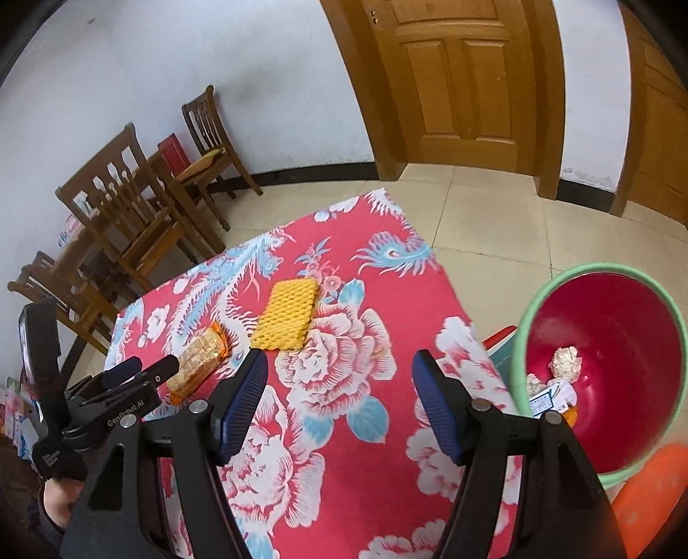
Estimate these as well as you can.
Q: How far into the scene is the packet at pixel column 198, row 359, counting from the camera?
A: 9.9 in
Q: What's the camera depth reading for point column 278, row 176?
A: 68.8 in
Q: Measure the straight-line distance from the packet at pixel column 198, row 359 to the sleeve at pixel column 286, row 314.
A: 4.5 in
